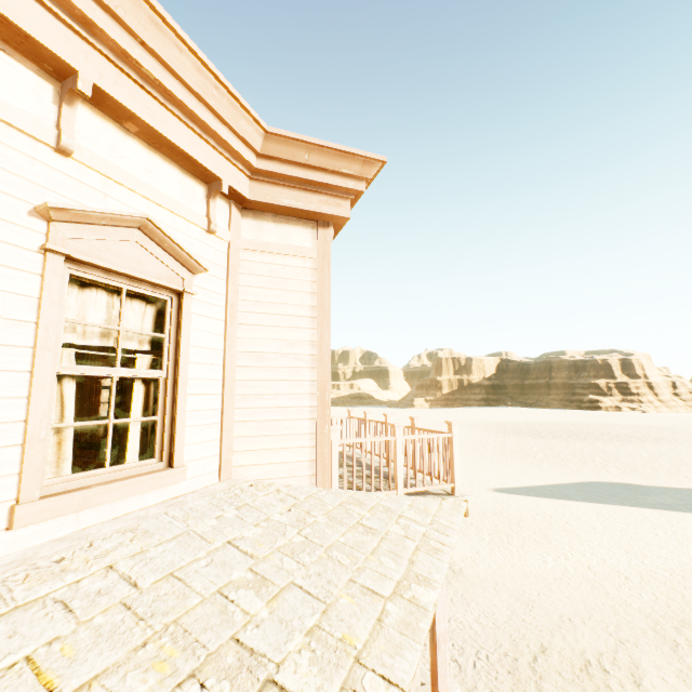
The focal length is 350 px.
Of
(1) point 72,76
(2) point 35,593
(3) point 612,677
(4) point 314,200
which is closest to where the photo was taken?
(2) point 35,593

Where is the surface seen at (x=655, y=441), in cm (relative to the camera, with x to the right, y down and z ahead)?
(2983, 921, 3331)

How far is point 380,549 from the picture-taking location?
3150 mm

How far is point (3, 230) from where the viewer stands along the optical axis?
7.25ft

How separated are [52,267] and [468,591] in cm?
1039

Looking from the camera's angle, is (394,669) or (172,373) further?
(172,373)

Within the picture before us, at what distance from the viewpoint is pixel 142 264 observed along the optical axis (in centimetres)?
305

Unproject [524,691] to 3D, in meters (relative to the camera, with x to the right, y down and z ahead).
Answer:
(2.96, 5.71, 5.72)

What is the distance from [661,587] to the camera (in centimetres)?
870

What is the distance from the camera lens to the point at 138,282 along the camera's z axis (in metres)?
3.07

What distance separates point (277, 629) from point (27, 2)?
13.8 feet

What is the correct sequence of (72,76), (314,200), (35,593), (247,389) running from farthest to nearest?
(314,200), (247,389), (72,76), (35,593)

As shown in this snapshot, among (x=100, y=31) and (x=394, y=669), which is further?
(x=100, y=31)

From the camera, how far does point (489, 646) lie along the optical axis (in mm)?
6746

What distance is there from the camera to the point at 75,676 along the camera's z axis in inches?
61.0

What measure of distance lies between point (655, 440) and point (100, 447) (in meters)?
45.1

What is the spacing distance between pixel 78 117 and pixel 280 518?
373 cm

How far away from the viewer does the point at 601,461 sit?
24328 mm

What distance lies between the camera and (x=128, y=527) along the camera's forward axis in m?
2.64

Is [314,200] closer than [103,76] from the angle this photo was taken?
No

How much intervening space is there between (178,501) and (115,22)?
389 cm

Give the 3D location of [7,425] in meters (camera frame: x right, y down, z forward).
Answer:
(-2.12, 0.50, 2.17)

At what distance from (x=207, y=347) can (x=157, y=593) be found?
7.20 feet
